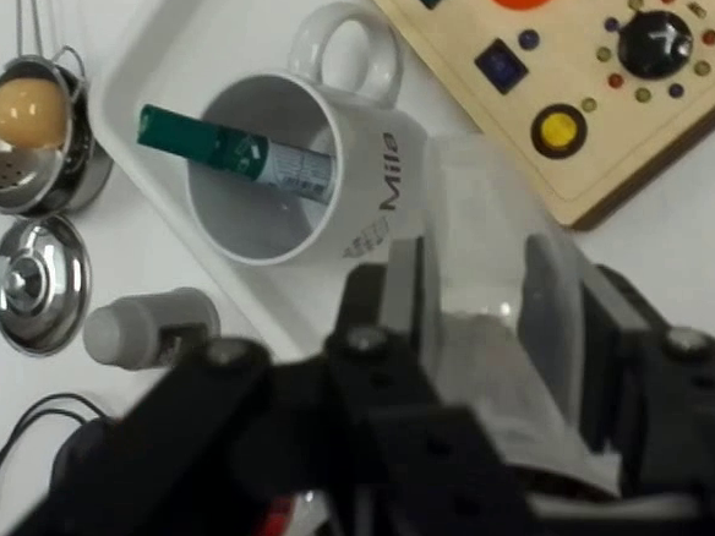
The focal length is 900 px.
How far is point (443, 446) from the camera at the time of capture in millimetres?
101

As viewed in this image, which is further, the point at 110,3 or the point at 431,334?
the point at 110,3

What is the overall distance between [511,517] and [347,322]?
55 millimetres

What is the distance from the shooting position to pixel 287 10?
0.495m

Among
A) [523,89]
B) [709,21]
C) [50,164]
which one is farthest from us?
[50,164]

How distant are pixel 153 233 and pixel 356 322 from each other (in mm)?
435

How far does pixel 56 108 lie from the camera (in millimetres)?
547

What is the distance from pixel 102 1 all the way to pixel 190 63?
0.304 feet

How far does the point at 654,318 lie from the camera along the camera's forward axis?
140 mm

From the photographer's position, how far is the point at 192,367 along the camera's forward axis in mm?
121

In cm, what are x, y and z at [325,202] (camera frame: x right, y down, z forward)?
(-1.6, -3.1, 42.4)

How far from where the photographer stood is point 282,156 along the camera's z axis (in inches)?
15.88

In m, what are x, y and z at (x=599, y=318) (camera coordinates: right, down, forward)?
(0.038, 0.008, 0.146)

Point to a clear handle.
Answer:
(487, 217)

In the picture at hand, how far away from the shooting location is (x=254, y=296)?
0.487 metres

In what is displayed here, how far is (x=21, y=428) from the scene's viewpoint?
1.983 ft

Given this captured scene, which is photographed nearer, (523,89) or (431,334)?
(431,334)

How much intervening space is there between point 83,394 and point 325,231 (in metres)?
0.280
